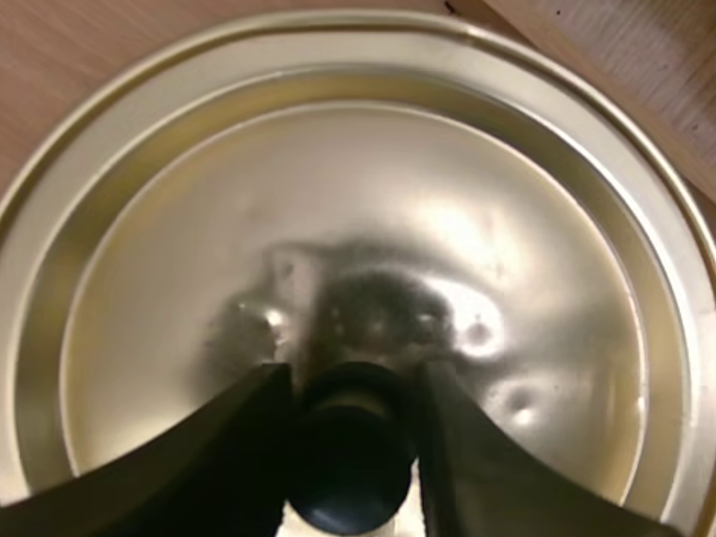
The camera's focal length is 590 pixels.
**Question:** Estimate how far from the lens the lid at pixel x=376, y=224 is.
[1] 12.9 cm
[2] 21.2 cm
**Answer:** [1]

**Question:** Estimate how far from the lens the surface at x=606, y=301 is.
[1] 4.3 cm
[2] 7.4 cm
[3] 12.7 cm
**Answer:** [3]

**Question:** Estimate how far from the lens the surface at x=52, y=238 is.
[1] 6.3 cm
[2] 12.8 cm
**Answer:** [2]

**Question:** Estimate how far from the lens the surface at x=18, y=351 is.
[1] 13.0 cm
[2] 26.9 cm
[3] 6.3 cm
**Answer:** [1]

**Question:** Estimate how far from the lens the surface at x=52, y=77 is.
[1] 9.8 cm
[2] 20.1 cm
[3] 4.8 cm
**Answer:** [2]

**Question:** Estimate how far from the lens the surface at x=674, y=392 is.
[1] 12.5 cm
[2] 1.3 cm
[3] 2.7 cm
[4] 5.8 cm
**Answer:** [1]

